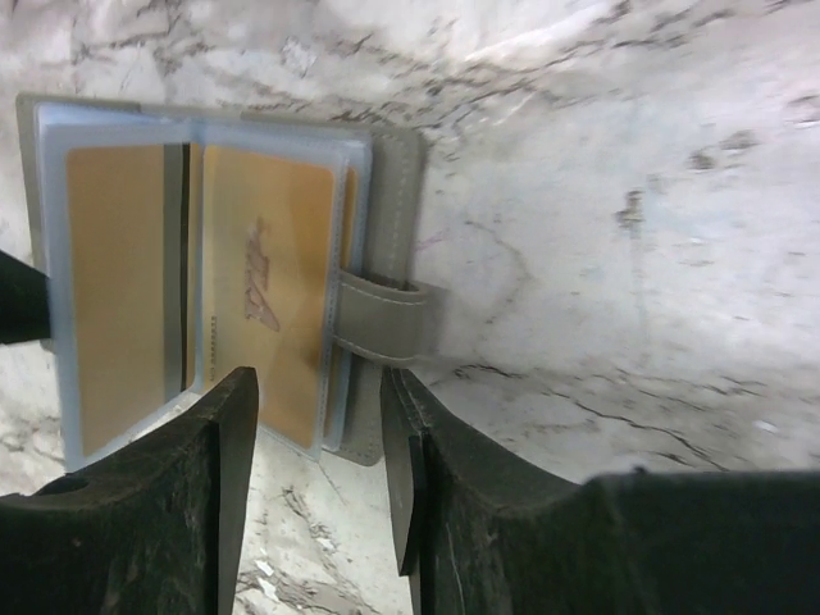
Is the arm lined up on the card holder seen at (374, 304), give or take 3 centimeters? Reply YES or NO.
YES
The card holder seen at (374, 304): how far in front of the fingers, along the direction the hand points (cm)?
1.6 centimeters
